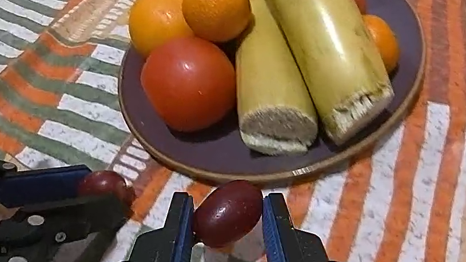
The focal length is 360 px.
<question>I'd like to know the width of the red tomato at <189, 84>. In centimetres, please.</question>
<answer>4.5 centimetres</answer>
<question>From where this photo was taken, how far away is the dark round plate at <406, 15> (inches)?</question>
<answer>7.3 inches</answer>
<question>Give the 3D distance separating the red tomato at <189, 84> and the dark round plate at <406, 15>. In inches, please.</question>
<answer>5.3 inches</answer>
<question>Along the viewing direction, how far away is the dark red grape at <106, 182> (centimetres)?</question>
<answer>16.2 centimetres</answer>
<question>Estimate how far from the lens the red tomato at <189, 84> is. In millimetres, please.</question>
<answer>168 millimetres</answer>
